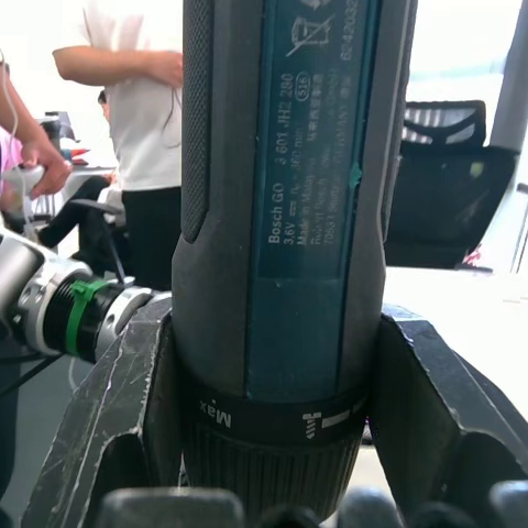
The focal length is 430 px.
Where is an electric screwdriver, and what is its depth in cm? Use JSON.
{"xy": [294, 90], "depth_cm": 5.8}
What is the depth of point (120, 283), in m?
0.286
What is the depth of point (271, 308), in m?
0.066
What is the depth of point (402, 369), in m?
0.071
